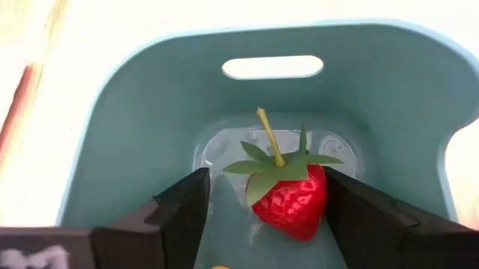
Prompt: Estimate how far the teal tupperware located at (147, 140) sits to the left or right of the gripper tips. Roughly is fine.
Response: 2 in to the left

